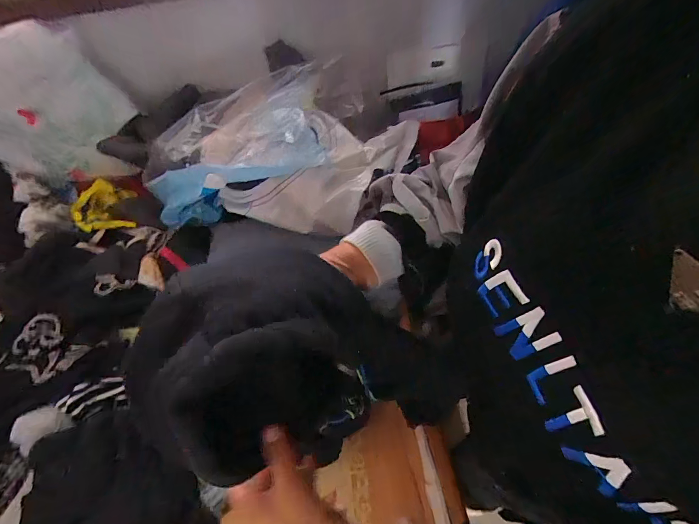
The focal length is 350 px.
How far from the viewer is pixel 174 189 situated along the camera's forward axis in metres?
0.86

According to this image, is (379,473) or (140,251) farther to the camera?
(140,251)

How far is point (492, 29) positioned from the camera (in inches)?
41.08

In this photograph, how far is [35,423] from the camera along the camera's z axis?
71.3cm

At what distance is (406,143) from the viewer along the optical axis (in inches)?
38.65

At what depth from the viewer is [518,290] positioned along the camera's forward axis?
235mm

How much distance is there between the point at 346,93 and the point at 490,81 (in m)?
0.47

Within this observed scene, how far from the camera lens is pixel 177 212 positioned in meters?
0.90

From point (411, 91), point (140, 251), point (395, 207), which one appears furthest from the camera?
point (411, 91)

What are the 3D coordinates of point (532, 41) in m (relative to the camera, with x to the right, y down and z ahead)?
(0.145, -0.175, 0.274)

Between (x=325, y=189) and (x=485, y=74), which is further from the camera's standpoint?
(x=485, y=74)

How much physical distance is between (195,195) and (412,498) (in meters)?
0.84

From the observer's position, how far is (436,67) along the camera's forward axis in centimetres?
126.3

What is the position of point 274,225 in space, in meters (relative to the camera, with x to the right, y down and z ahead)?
(-0.182, -0.088, 0.834)

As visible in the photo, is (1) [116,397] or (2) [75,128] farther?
(2) [75,128]

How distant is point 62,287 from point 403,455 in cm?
101.5

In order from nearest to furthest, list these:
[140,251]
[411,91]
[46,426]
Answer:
[46,426]
[140,251]
[411,91]

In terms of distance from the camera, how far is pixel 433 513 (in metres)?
0.72

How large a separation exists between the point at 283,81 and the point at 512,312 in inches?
38.68

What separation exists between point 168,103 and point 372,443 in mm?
1206

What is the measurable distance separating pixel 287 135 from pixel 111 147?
2.152 ft

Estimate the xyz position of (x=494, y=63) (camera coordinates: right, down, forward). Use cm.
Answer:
(46.3, -63.7, 110.7)

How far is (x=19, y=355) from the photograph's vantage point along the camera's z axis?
757 millimetres
